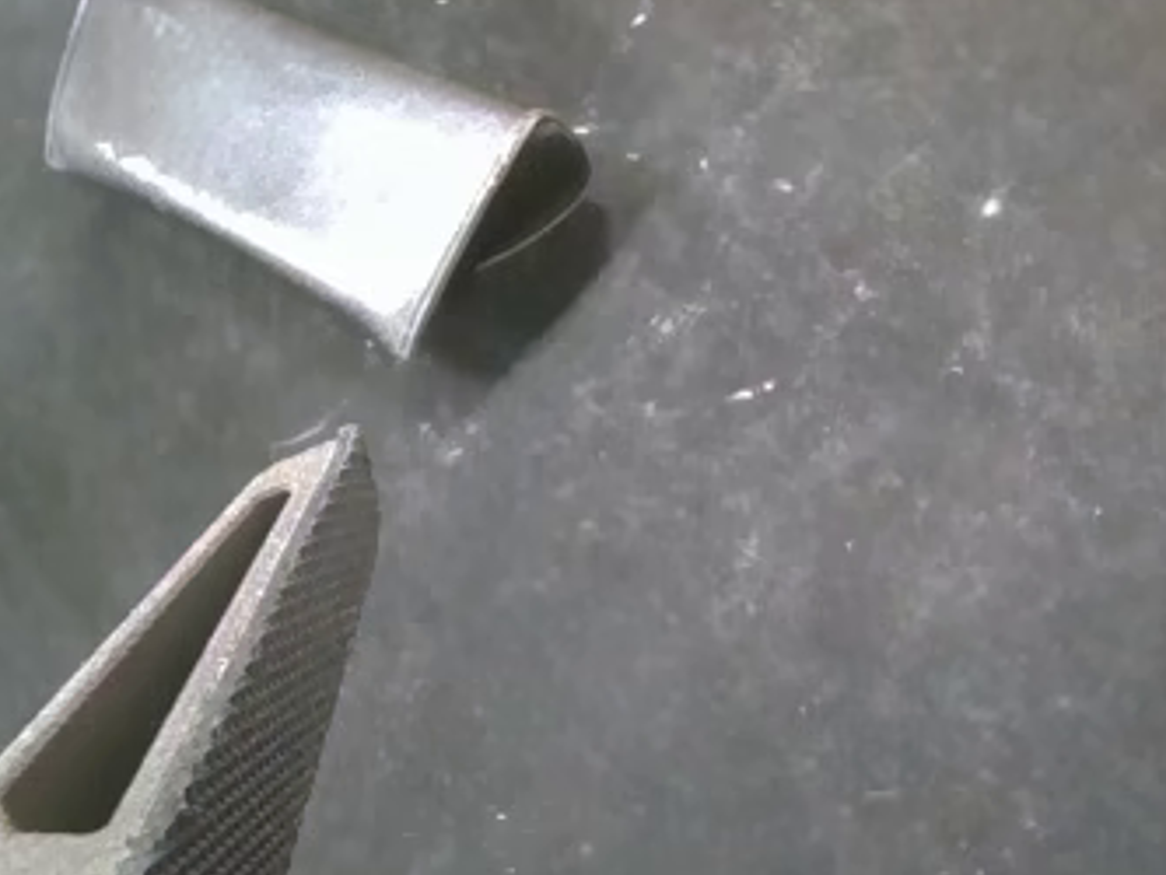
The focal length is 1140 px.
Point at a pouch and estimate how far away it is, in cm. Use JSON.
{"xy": [309, 152], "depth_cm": 29.7}
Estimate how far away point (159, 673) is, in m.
0.103
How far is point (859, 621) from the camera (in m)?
0.248
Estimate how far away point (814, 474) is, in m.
0.263
